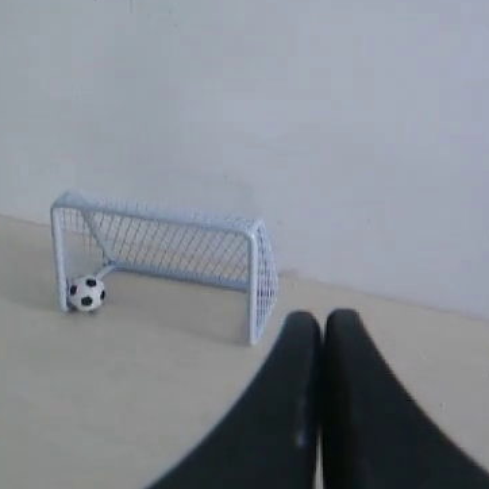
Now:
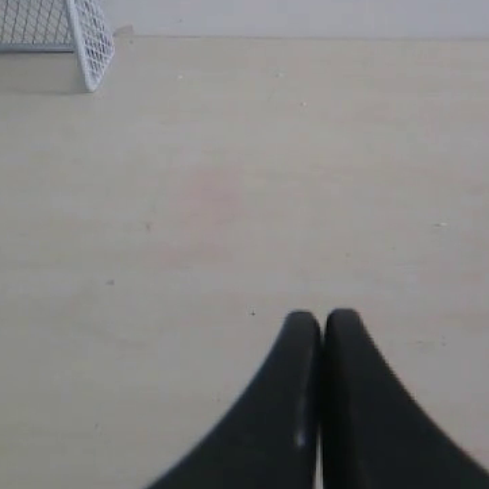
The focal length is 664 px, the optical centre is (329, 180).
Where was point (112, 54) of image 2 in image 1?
[276, 298]
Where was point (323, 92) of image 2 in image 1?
[464, 388]
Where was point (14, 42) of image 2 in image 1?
[196, 274]
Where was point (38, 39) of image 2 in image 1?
[218, 277]
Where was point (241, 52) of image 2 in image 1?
[390, 317]
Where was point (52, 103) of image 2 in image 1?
[218, 351]
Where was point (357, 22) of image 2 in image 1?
out of view
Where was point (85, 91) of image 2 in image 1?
[248, 344]
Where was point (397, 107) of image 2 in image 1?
out of view
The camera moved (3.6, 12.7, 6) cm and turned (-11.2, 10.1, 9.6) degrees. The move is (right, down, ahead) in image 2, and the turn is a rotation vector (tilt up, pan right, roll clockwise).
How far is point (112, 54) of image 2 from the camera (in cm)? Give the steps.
Same point in image 1: (276, 298)
Lens distortion: small
Corrected for the turn = (276, 298) rotated by (11.2, -10.1, -9.6) degrees = (167, 186)
Parallax in y = 186 - 54 = 132 px
Pixels from centre = 186 - 180 = 6 px
Depth = (focal length * move down - pixels from centre * move ahead) / parallax = (664 * 12.7 - 6 * 6) / 132 = (8432.8 - 36) / 132 = 8396.8 / 132 = 63.6 cm
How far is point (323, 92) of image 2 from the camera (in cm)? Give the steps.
Same point in image 1: (464, 388)
Lens distortion: small
Corrected for the turn = (464, 388) rotated by (11.2, -10.1, -9.6) degrees = (363, 235)
Parallax in y = 235 - 92 = 143 px
Pixels from centre = 235 - 180 = 55 px
Depth = (focal length * move down - pixels from centre * move ahead) / parallax = (664 * 12.7 - 55 * 6) / 143 = (8432.8 - 330) / 143 = 8102.8 / 143 = 56.7 cm
